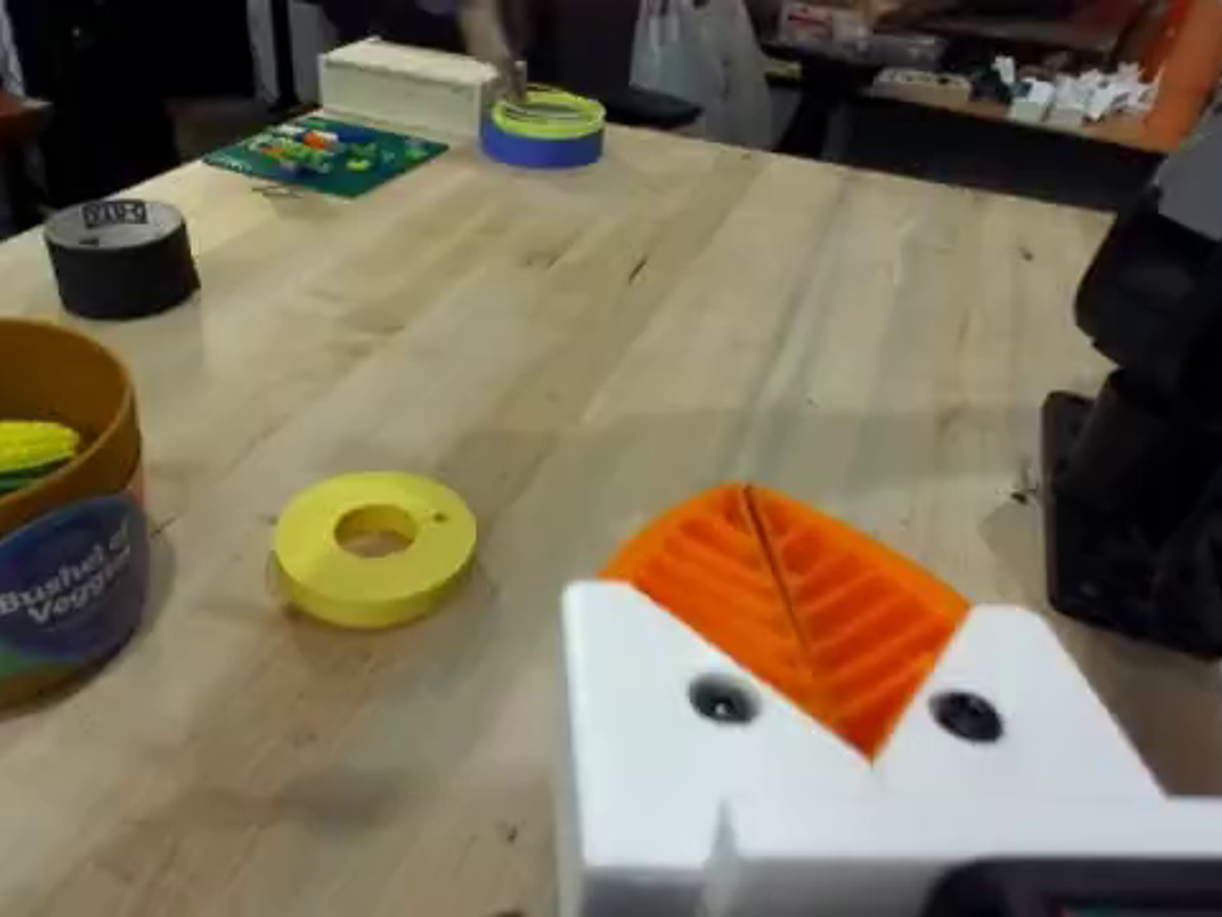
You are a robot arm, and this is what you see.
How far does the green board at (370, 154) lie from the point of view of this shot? 33.2 inches.
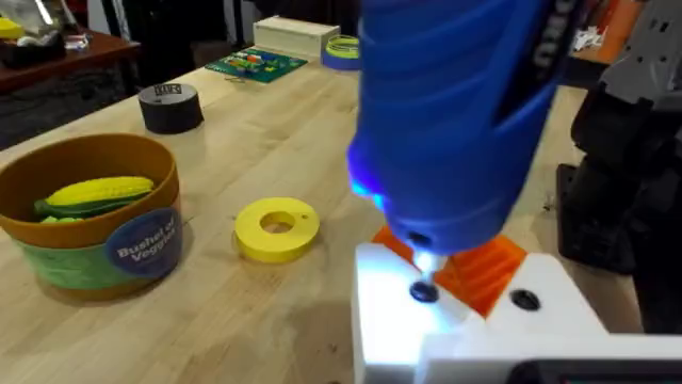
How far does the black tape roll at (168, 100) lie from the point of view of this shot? 23.0 inches.
